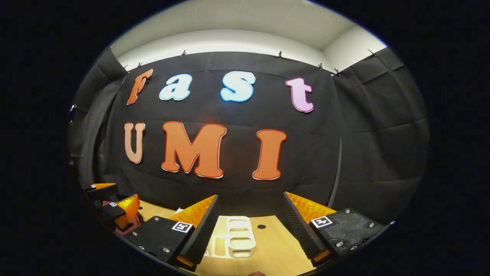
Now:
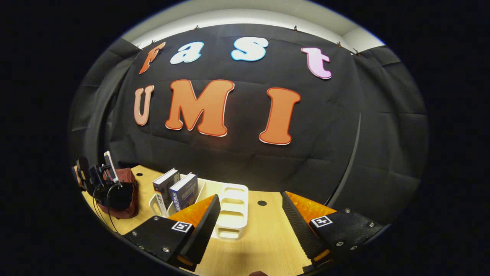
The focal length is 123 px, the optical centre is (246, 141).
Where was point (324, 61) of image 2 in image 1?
[306, 92]
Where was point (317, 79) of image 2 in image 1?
[300, 114]
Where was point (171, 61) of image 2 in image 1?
[160, 96]
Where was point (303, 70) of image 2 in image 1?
[287, 107]
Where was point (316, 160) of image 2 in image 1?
[304, 186]
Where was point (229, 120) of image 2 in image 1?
[224, 163]
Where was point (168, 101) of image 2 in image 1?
[162, 143]
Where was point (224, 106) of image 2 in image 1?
[218, 151]
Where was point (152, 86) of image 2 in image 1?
[143, 124]
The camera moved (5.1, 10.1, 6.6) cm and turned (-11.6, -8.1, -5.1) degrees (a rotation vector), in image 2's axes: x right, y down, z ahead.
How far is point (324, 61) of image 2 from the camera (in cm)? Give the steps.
In image 1: (306, 92)
Lens distortion: too large to triangulate
Depth ~ 45.5 cm
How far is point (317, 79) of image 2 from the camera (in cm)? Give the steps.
In image 1: (300, 114)
Lens distortion: too large to triangulate
Depth ~ 48.6 cm
